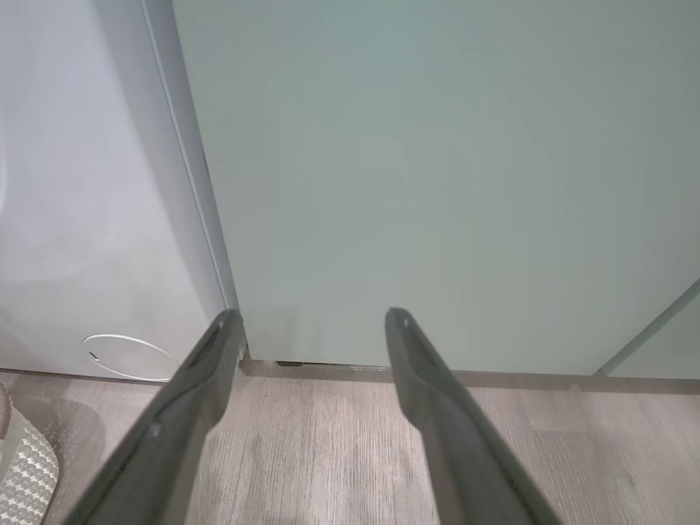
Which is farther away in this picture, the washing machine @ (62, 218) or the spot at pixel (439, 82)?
washing machine @ (62, 218)

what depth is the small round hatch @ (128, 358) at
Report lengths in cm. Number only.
40.3

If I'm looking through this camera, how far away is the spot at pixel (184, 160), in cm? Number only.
24.5

